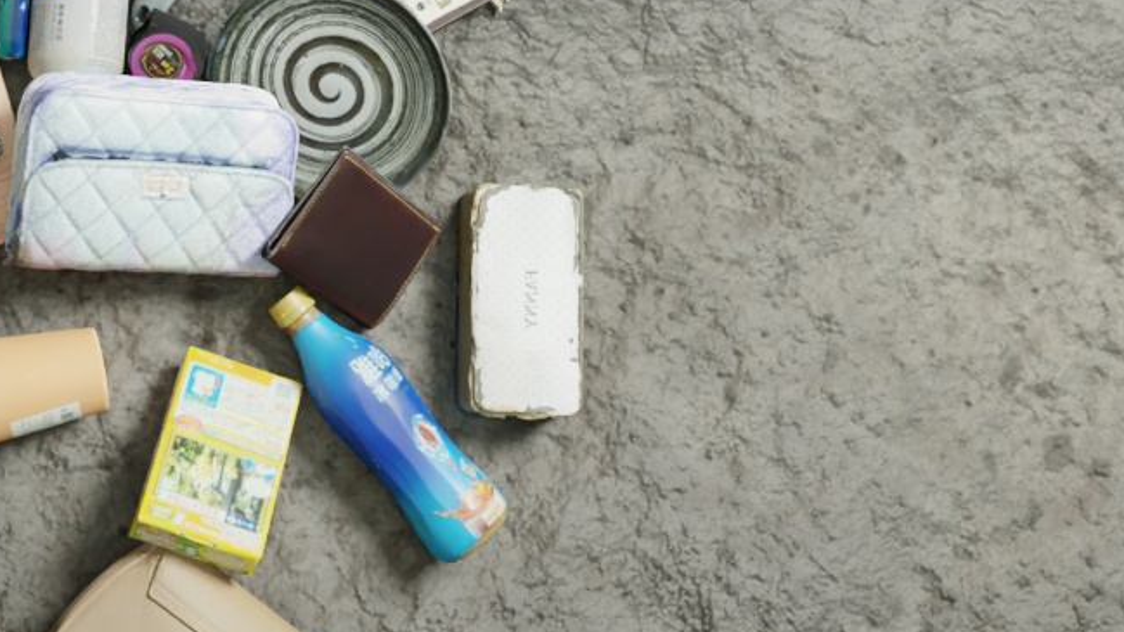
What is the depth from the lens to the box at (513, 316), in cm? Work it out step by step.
Edge pixels: (521, 184), (521, 419)
Actual size parallel to the image plane ≈ 17.1 cm
Size in pixels = 419 − 184 = 235 px
Focal length ≈ 1590 px
Distance = focal length × actual size ÷ size in pixels = 1590 × 17.1 ÷ 235 = 115.7 cm
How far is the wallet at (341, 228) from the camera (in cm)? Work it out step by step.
Edge pixels: (394, 187), (310, 293)
Actual size parallel to the image plane ≈ 9.6 cm
Size in pixels = √((394 − 310)² + (293 − 187)²) = 135 px
Distance = focal length × actual size ÷ size in pixels = 1590 × 9.6 ÷ 135 = 113.1 cm
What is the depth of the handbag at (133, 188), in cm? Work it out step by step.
Edge pixels: (12, 175), (295, 175)
Actual size parallel to the image plane ≈ 19.5 cm
Size in pixels = 295 − 12 = 283 px
Distance = focal length × actual size ÷ size in pixels = 1590 × 19.5 ÷ 283 = 109.6 cm
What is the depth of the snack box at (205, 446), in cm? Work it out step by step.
Edge pixels: (247, 364), (189, 557)
Actual size parallel to the image plane ≈ 13.8 cm
Size in pixels = √((247 − 189)² + (557 − 364)²) = 202 px
Distance = focal length × actual size ÷ size in pixels = 1590 × 13.8 ÷ 202 = 108.6 cm
